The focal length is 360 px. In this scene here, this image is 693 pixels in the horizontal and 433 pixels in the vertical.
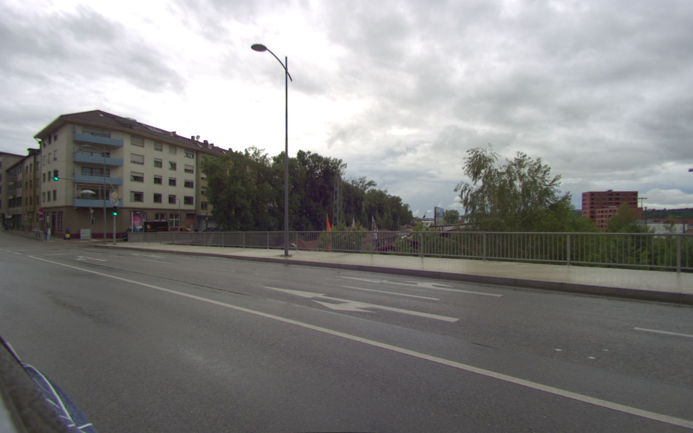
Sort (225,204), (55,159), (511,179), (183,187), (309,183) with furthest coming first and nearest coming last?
(309,183), (183,187), (55,159), (225,204), (511,179)

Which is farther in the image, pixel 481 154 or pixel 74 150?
pixel 74 150

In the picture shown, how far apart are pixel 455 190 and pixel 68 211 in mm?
53341

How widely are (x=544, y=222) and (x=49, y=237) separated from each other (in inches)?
2545

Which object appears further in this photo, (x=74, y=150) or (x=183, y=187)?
(x=183, y=187)

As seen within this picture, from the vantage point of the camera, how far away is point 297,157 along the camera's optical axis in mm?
72673

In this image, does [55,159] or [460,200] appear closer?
[460,200]

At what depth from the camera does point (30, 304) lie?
9.31 metres

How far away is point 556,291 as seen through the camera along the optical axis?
837 cm

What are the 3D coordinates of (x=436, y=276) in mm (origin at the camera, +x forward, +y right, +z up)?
(10958, 2888, -1805)

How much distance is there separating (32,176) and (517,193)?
257 ft

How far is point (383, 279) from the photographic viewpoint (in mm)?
11488

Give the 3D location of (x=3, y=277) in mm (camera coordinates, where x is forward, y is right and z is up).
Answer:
(16747, -15711, -2808)

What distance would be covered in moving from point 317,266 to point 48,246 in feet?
165

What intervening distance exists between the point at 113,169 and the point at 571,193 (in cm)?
5702

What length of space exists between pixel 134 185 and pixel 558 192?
192 ft

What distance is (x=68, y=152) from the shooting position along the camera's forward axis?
50228mm

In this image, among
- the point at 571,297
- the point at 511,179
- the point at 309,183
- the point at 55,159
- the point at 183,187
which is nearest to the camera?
the point at 571,297

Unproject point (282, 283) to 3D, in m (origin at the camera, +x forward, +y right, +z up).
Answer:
(11.65, -1.91, -2.14)

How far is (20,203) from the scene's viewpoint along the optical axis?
75.2 metres

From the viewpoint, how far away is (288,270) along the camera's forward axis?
14.6 meters

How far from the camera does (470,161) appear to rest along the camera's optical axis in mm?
19343

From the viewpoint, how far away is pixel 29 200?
2620 inches
